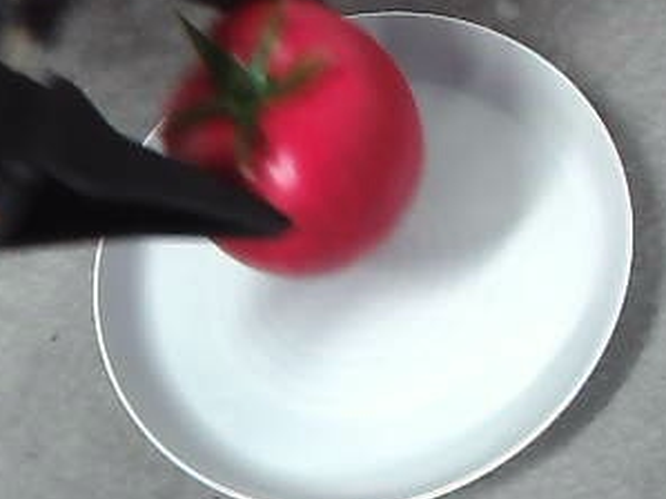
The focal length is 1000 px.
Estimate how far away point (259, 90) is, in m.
0.279
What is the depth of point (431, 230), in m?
0.350
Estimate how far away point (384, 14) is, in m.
0.366
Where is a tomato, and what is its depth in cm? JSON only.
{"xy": [301, 139], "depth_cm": 27.7}
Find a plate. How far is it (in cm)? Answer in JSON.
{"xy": [502, 364], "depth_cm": 32.6}
